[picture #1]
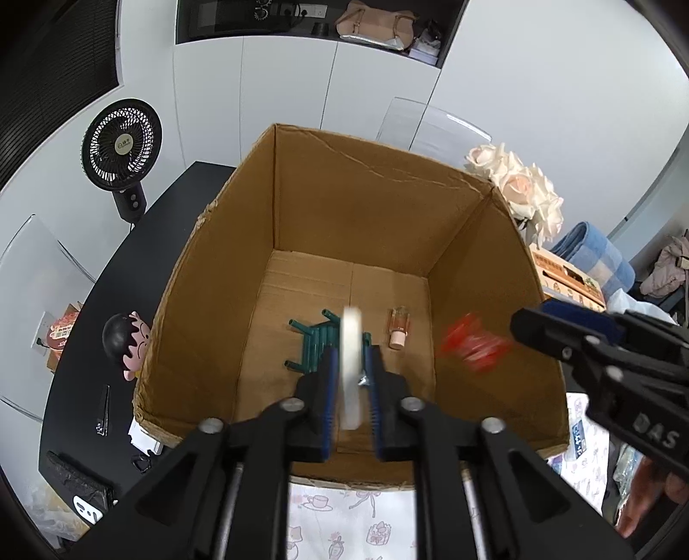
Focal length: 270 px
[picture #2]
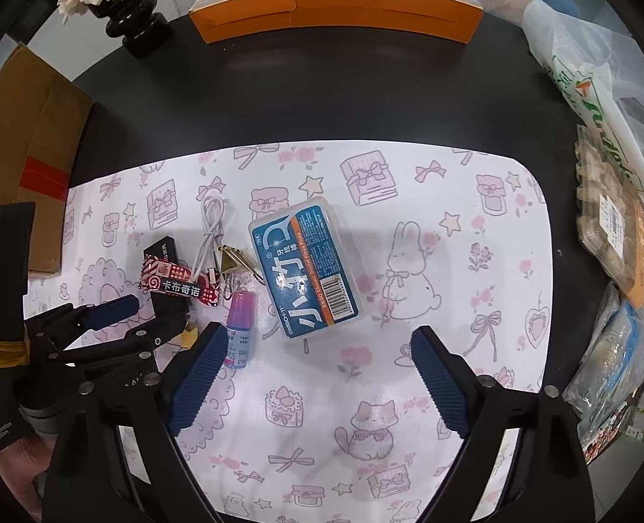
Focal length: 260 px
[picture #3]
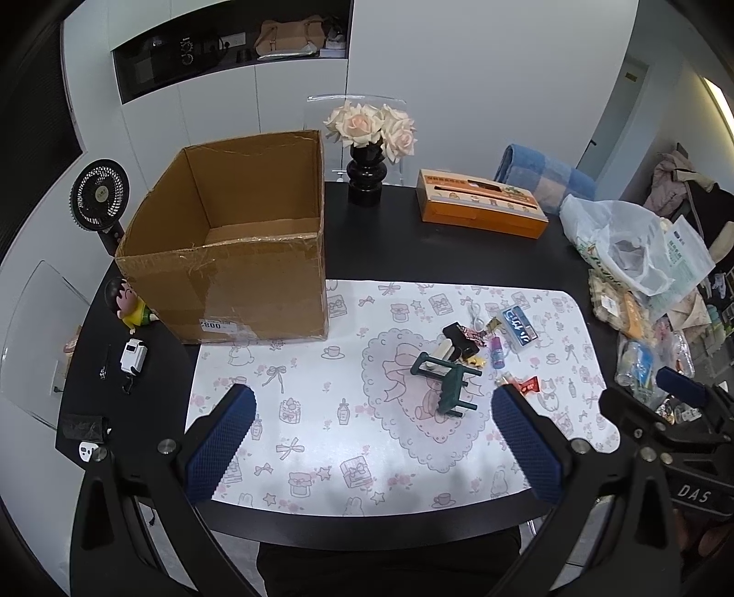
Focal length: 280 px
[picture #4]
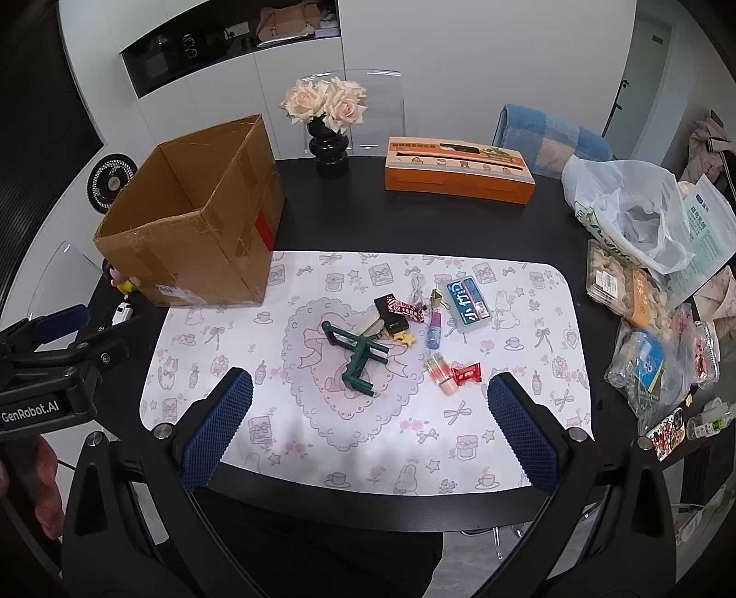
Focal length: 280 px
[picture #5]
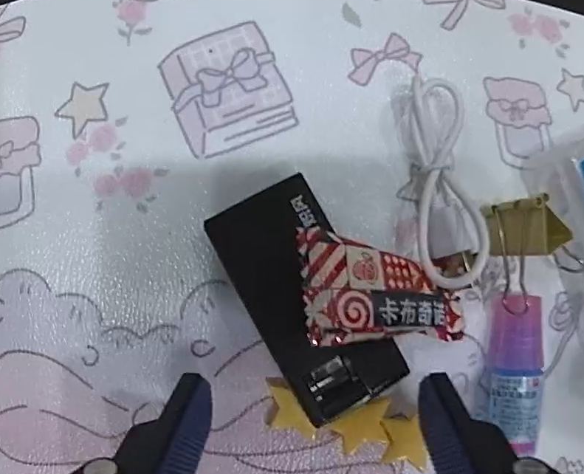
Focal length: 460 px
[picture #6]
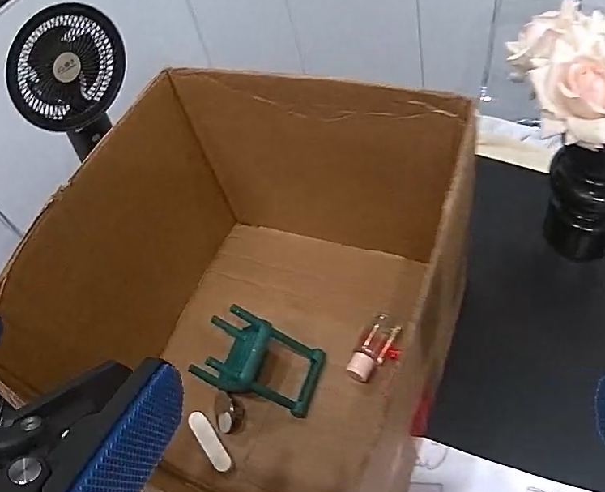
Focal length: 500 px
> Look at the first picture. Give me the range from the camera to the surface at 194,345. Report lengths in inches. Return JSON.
{"estimate_in": 6.3}
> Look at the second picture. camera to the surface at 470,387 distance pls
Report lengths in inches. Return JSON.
{"estimate_in": 2.8}
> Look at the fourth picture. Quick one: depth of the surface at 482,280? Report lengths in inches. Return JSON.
{"estimate_in": 19.5}
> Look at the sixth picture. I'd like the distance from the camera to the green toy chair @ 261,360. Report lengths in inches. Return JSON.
{"estimate_in": 16.4}
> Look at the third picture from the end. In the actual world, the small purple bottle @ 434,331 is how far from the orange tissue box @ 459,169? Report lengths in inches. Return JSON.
{"estimate_in": 14.6}
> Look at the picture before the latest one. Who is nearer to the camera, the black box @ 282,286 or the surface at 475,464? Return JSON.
{"estimate": "surface at 475,464"}
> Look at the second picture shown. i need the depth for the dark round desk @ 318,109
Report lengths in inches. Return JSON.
{"estimate_in": 8.3}
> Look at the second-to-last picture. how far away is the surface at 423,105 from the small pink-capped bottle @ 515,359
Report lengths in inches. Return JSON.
{"estimate_in": 3.5}
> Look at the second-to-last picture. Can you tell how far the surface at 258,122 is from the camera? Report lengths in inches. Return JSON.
{"estimate_in": 5.4}
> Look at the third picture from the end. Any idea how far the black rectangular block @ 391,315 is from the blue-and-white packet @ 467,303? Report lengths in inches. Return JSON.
{"estimate_in": 4.9}
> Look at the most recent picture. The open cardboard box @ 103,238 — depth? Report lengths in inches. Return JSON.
{"estimate_in": 14.4}
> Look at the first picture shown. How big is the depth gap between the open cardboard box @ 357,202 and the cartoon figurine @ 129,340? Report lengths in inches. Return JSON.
{"estimate_in": 4.5}
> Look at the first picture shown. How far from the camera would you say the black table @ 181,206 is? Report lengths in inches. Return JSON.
{"estimate_in": 17.0}
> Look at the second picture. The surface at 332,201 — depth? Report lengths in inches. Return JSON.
{"estimate_in": 7.7}
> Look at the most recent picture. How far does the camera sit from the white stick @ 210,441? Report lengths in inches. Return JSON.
{"estimate_in": 15.5}
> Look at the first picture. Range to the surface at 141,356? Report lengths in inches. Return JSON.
{"estimate_in": 8.5}
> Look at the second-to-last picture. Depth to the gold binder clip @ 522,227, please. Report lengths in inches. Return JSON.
{"estimate_in": 5.0}
